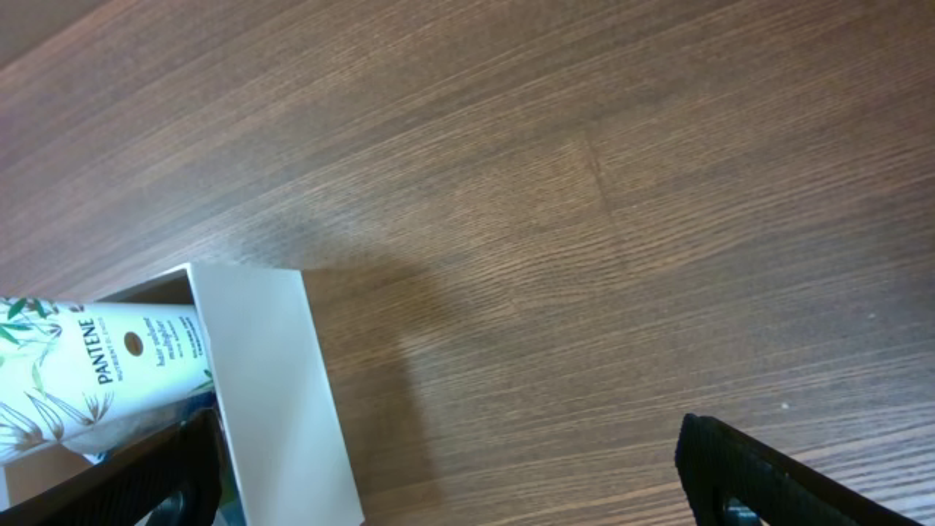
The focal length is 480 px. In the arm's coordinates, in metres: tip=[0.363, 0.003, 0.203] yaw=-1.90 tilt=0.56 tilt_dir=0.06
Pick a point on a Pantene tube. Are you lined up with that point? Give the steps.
Pantene tube: pixel (102, 360)
Where the gripper would land: (543, 342)
Error right in the image: about -0.179 m
Error up in the image: about 0.000 m
Image right, in the arm's axes = (cos(yaw), sin(yaw)) = (cos(-1.90), sin(-1.90)) = (-0.323, -0.946)
Image up, in the arm's axes = (-sin(yaw), cos(yaw)) = (0.946, -0.323)
Move = error right * image right + error up * image up = -0.179 * (-0.323, -0.946) + 0.000 * (0.946, -0.323) = (0.058, 0.169) m
Target = tip + move = (0.363, 0.003) + (0.058, 0.169) = (0.421, 0.172) m
Length of the move = sqrt(0.058^2 + 0.169^2) = 0.179 m
Lined up (within 0.02 m)? 0.179 >= 0.02, so no
